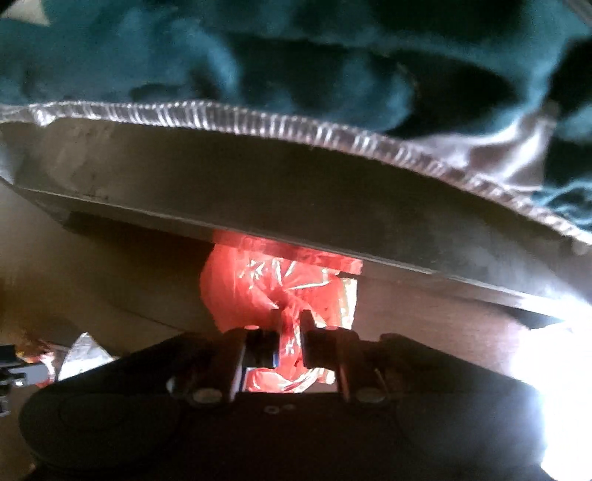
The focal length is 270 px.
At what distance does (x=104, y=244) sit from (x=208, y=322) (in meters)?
0.14

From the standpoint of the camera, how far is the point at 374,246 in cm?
14.0

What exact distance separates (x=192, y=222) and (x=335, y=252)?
0.256 feet

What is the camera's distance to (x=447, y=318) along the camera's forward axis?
0.751 ft

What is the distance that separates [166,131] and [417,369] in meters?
0.17

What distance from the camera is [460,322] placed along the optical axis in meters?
0.23

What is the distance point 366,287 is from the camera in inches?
9.37

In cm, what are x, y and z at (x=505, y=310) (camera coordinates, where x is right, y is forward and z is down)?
(23.6, 23.0, 6.6)

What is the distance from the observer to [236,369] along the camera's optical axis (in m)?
0.07

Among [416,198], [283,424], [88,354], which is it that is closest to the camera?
[283,424]

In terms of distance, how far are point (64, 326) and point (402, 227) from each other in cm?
32.8

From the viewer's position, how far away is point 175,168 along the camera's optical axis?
0.15 meters

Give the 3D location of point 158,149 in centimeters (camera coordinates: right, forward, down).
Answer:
(-8.0, 14.7, -6.2)

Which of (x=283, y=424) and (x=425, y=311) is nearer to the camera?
(x=283, y=424)

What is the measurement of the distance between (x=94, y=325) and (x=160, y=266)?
0.10m

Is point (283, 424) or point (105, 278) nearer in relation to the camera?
point (283, 424)

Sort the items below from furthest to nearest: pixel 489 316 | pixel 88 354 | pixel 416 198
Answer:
pixel 489 316
pixel 88 354
pixel 416 198

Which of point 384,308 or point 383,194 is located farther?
point 384,308

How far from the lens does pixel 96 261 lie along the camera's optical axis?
0.24 metres

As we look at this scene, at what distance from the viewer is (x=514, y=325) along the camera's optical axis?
0.23 meters

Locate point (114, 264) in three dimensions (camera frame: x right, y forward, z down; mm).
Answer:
(-177, 237, 13)

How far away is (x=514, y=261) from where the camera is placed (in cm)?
13.6

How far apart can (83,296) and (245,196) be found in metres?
0.22
